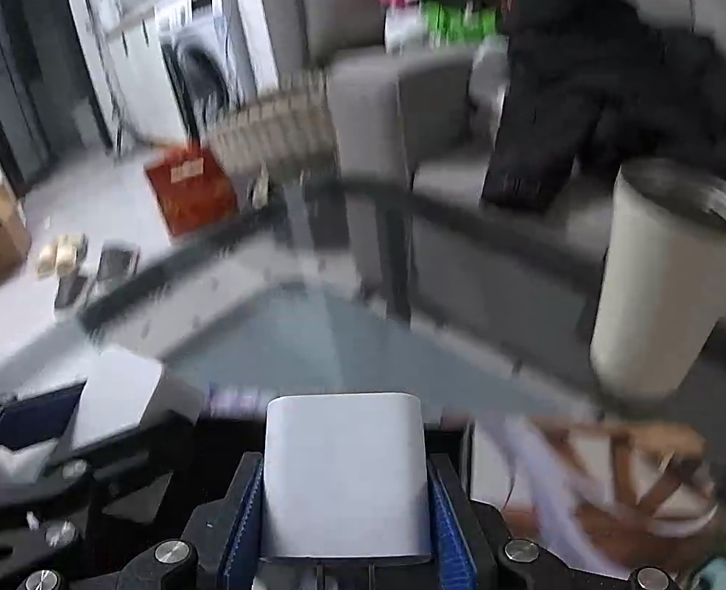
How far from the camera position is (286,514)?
0.092m

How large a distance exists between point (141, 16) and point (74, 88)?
111.2 cm

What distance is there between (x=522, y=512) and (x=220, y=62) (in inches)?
62.86

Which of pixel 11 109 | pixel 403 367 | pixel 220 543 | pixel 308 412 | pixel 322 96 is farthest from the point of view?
pixel 11 109

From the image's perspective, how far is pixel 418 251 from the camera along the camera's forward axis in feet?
1.410

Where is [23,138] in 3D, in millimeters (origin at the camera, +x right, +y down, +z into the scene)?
(-2326, -1201, 2369)

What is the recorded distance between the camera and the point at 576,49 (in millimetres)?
714

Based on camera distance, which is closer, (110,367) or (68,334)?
(110,367)

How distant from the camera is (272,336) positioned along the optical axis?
1.150ft

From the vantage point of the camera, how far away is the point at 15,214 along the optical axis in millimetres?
1702

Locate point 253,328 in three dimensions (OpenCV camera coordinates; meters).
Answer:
(-0.089, 0.026, 0.363)

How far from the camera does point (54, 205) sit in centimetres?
217.6

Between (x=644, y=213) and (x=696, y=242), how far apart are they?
0.097 ft

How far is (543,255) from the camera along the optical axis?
1.293ft

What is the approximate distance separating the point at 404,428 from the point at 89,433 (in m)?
0.110

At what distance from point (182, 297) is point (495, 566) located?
0.398m

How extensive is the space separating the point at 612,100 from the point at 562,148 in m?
0.178

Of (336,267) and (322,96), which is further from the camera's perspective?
(322,96)

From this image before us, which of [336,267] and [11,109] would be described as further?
[11,109]

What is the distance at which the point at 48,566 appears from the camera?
0.059m

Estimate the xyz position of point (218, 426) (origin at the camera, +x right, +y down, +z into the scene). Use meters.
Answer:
(-0.065, 0.058, 0.190)

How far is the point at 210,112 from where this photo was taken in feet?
4.846

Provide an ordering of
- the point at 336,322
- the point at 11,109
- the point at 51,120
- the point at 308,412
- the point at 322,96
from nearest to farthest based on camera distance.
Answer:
1. the point at 308,412
2. the point at 336,322
3. the point at 322,96
4. the point at 11,109
5. the point at 51,120
